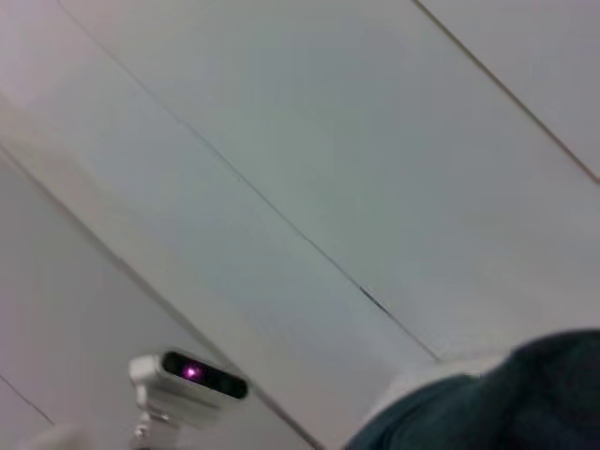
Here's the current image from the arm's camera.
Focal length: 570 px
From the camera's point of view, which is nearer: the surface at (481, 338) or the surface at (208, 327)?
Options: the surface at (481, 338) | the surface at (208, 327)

the surface at (481, 338)

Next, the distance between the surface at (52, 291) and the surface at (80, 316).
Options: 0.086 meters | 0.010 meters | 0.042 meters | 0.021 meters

0.086 meters

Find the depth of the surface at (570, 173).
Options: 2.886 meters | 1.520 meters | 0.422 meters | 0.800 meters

0.422 meters

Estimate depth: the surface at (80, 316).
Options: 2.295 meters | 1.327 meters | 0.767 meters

1.327 meters

